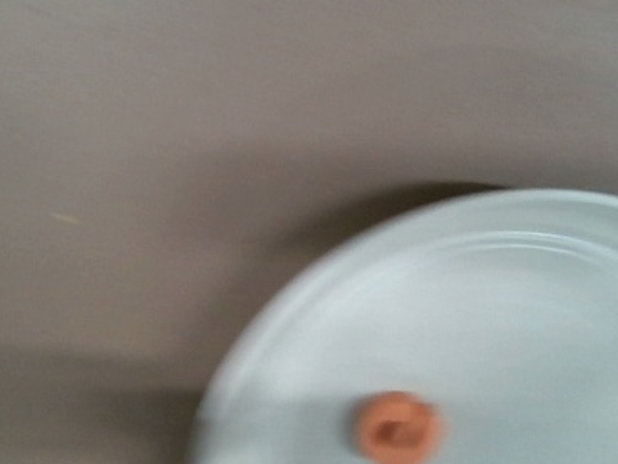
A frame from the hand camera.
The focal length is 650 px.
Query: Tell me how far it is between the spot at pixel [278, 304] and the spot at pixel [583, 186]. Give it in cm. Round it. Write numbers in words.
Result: Ten centimetres
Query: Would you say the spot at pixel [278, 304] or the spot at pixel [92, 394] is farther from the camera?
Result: The spot at pixel [92, 394]
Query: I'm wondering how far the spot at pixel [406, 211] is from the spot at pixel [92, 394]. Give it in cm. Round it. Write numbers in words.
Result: Twelve centimetres
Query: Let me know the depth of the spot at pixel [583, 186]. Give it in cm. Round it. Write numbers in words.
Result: Twenty-one centimetres
